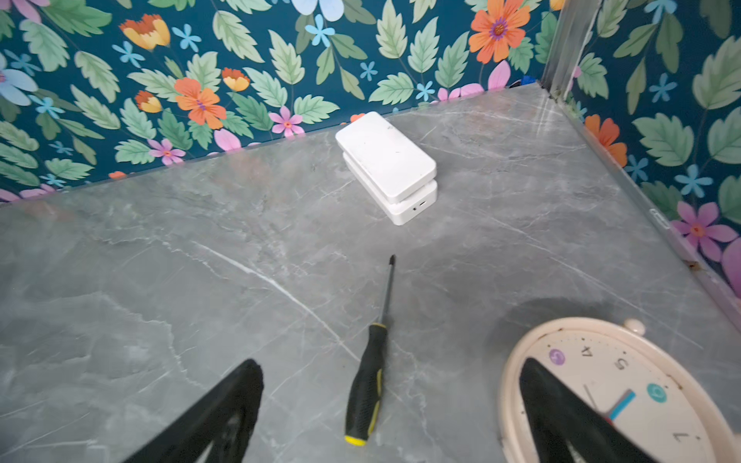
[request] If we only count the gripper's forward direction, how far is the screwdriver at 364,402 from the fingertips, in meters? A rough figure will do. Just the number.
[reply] 0.06
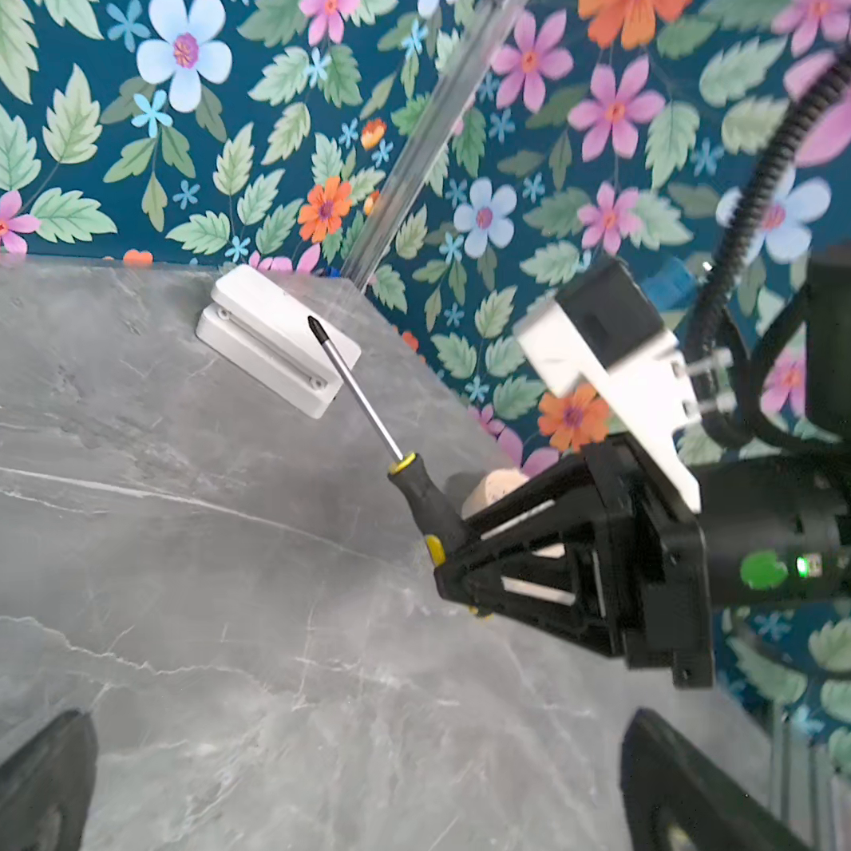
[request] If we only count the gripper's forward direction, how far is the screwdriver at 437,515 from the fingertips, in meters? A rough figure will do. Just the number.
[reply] 0.15
